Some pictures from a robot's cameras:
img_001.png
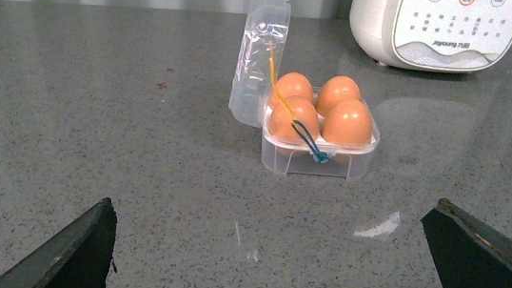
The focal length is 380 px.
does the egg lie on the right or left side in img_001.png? Right.
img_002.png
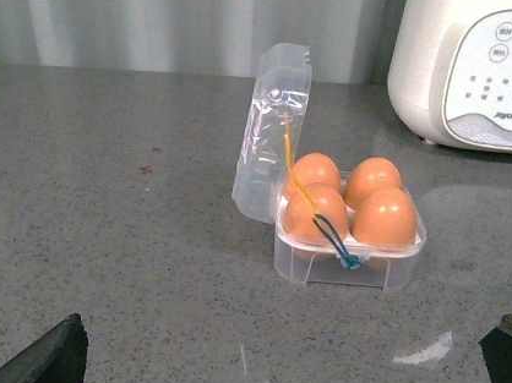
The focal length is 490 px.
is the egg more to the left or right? Right.
